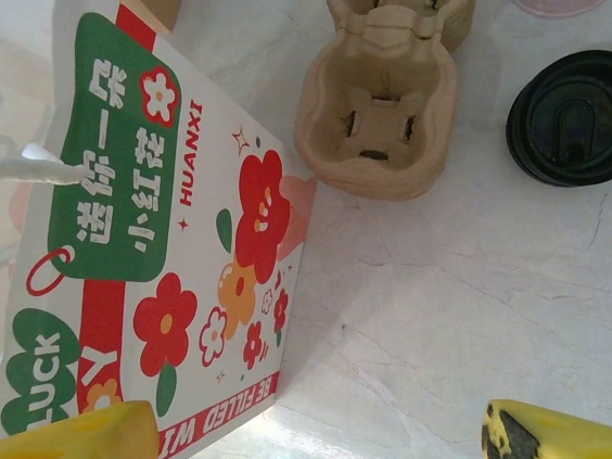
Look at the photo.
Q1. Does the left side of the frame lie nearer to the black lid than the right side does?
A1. no

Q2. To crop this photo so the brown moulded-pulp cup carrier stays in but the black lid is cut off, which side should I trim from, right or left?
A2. right

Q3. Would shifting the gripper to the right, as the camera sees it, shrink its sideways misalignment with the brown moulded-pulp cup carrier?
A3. yes

